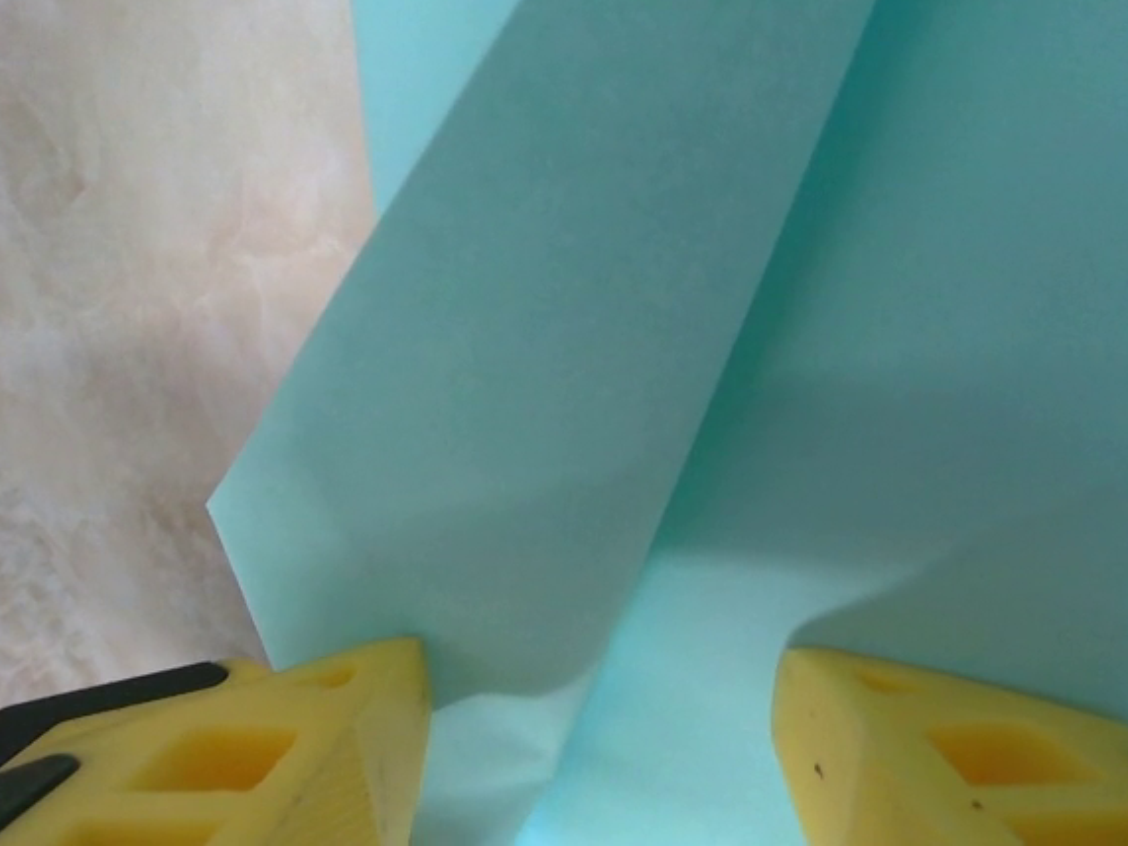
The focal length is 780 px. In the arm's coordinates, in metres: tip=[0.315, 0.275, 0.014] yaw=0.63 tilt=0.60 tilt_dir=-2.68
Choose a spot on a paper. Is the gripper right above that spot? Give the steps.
Paper: pixel (458, 470)
Where the gripper would land: (618, 670)
Offset right in the picture ≈ -0.014 m
Offset up in the picture ≈ 0.027 m
Picture right, in the arm's axes = (cos(yaw), sin(yaw)) = (cos(0.63), sin(0.63)) = (0.808, 0.589)
Picture up, in the arm's axes = (-sin(yaw), cos(yaw)) = (-0.589, 0.808)
Move = offset right · picture right + offset up · picture up = -0.014 · (0.808, 0.589) + 0.027 · (-0.589, 0.808) = (-0.027, 0.014) m
New position = tip + move = (0.315, 0.275) + (-0.027, 0.014) = (0.288, 0.289) m
Length of the move = √((-0.027)² + 0.014²) = 0.030 m
Lined up (within 0.02 m)? 0.030 ≥ 0.02, so no
